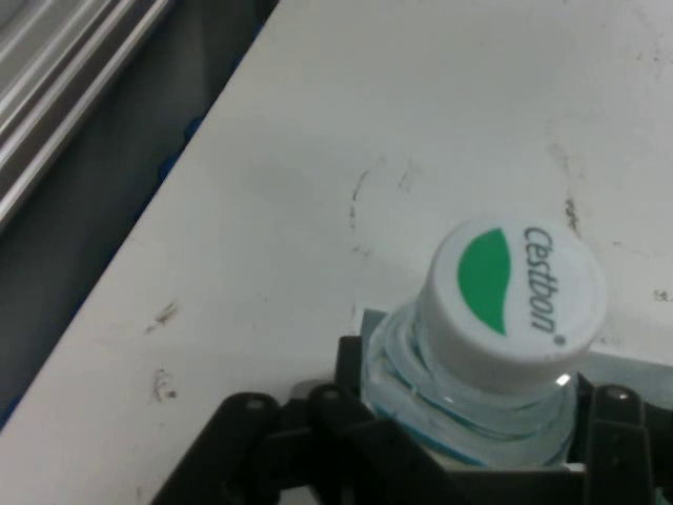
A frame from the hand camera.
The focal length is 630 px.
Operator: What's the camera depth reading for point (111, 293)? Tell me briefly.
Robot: Maybe 11.2 inches.
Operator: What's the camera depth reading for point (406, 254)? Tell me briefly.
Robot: Maybe 11.8 inches.
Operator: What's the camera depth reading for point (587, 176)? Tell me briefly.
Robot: Maybe 13.0 inches.
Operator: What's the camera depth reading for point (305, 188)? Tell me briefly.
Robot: Maybe 12.6 inches.
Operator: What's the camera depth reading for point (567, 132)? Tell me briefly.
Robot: Maybe 13.6 inches.
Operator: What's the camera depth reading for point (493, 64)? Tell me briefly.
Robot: Maybe 14.5 inches.
